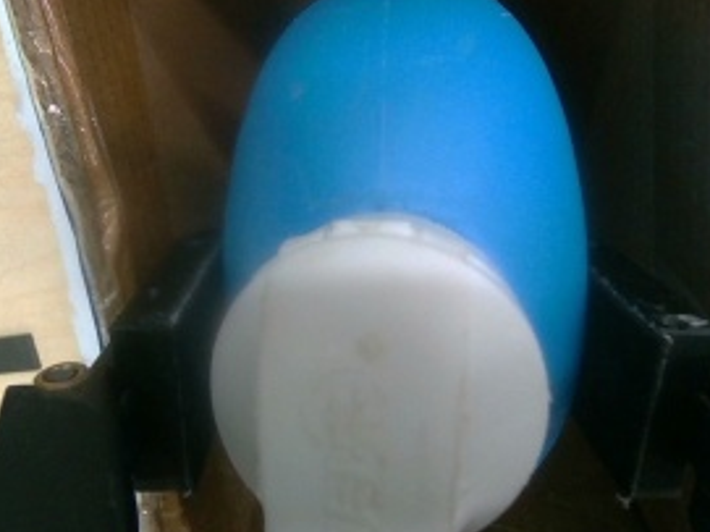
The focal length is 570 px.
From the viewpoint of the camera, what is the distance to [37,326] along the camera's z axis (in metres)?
0.293

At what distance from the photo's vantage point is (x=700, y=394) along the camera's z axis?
0.075 m

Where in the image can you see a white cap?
[402, 250]

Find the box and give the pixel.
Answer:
(90,132)

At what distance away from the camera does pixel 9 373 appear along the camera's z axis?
30.4 cm

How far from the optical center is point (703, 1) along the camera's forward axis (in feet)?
0.310

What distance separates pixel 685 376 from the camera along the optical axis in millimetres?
73

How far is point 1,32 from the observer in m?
0.253

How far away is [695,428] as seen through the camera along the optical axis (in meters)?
0.077

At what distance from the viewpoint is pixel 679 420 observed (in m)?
0.077

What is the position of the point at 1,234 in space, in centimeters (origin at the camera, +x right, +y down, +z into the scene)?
(-18.2, -1.6, 28.3)

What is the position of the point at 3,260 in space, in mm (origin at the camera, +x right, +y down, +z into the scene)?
(-182, -3, 286)
